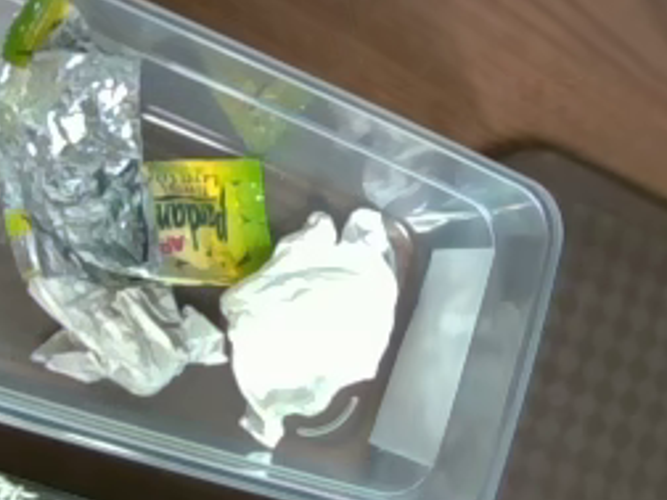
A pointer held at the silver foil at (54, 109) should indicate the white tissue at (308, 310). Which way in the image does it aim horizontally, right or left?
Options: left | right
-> right
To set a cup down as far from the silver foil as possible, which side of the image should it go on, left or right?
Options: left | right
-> right
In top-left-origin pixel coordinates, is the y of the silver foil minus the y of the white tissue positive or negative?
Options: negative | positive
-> negative
